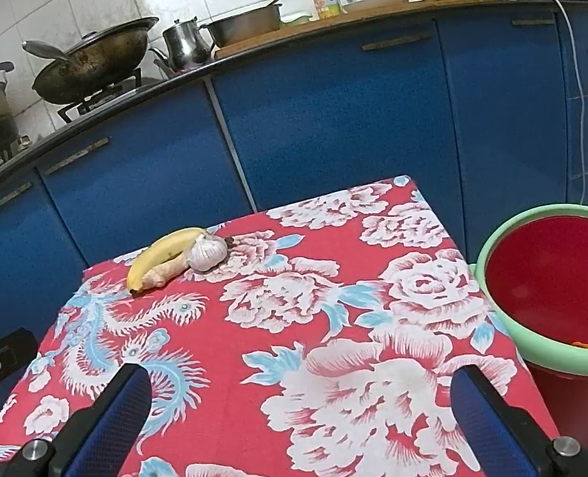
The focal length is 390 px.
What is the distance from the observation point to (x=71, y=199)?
0.680m

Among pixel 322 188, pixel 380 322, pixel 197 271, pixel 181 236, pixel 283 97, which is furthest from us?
pixel 322 188

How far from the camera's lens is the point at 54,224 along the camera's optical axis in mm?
690

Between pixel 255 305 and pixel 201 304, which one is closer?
pixel 255 305

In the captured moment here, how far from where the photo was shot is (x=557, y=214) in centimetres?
38.6

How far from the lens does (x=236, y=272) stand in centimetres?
46.5

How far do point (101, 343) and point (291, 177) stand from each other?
0.477m

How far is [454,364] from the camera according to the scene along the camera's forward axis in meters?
0.253

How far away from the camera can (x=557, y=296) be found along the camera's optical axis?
422 mm

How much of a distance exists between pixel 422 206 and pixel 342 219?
0.105m

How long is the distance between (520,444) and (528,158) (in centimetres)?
97.2

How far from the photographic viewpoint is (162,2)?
96.1cm

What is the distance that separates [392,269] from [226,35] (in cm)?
75.6

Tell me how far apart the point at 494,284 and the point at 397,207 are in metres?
0.161

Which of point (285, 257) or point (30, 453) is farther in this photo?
point (285, 257)

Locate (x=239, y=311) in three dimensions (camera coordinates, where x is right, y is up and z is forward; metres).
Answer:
(-0.057, -0.076, 0.395)

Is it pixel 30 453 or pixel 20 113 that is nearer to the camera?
pixel 30 453

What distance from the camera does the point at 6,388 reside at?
32.32 inches

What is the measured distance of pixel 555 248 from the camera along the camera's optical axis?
39.9 centimetres

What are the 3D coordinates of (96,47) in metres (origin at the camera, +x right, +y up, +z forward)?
(-0.427, 0.419, 0.683)

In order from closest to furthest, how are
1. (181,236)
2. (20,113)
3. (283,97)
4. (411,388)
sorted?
(411,388)
(181,236)
(283,97)
(20,113)

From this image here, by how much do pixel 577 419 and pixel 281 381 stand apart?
0.295 m

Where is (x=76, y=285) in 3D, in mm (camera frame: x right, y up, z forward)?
(-485, -98, 754)
